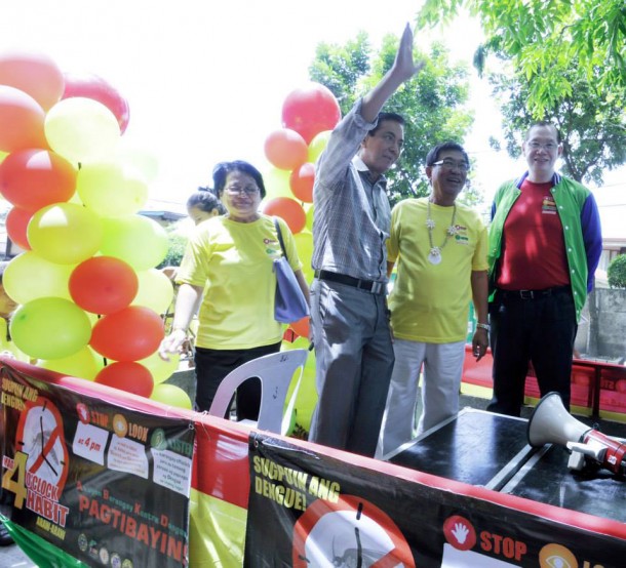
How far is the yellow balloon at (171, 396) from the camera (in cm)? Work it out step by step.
Edge pixels: (151, 394), (192, 406)
Real size: about 27.0 cm
Size in pixels = sqrt((192 - 151)^2 + (406 - 394)^2) = 43 px
Focal length: about 510 px
Distance = focal length * real size / size in pixels = 510 * 27.0 / 43 = 320.2 cm
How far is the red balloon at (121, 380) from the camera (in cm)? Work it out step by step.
Edge pixels: (98, 373), (153, 390)
Real size: about 33.5 cm
Size in pixels = sqrt((153 - 98)^2 + (390 - 373)^2) = 58 px
Distance = focal length * real size / size in pixels = 510 * 33.5 / 58 = 294.6 cm
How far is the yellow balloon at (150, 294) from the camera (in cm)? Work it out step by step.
Edge pixels: (155, 268), (155, 312)
Real size: about 28.5 cm
Size in pixels = 312 - 268 = 44 px
Distance = focal length * real size / size in pixels = 510 * 28.5 / 44 = 330.3 cm
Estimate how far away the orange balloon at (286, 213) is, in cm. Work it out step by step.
Edge pixels: (268, 200), (304, 226)
Real size: about 33.4 cm
Size in pixels = sqrt((304 - 268)^2 + (226 - 200)^2) = 44 px
Distance = focal length * real size / size in pixels = 510 * 33.4 / 44 = 387.1 cm
